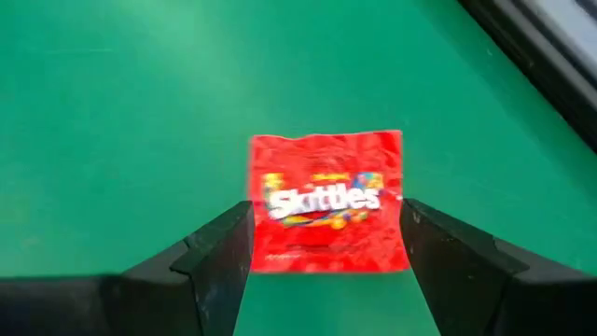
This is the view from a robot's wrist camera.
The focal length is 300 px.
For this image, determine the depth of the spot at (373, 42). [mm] 191
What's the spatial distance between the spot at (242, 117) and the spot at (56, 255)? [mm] 125
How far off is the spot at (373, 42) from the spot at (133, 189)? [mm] 169
